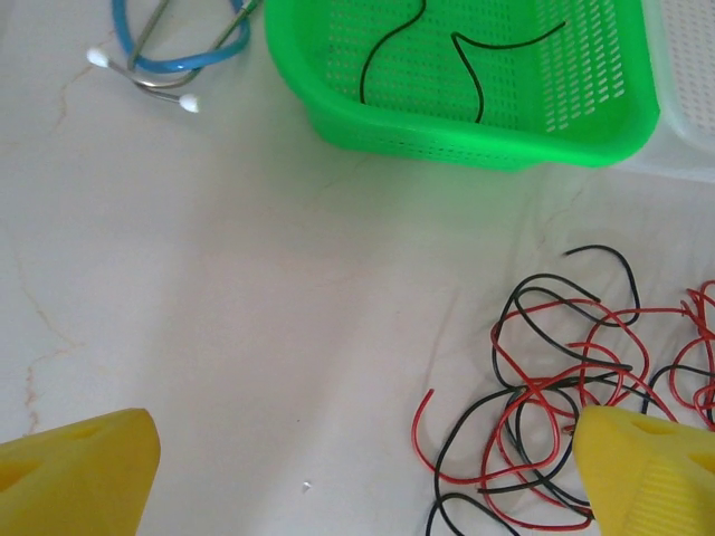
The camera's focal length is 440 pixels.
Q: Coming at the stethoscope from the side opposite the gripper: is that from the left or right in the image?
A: Left
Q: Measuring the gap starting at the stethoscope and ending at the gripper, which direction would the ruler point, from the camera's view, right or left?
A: Right
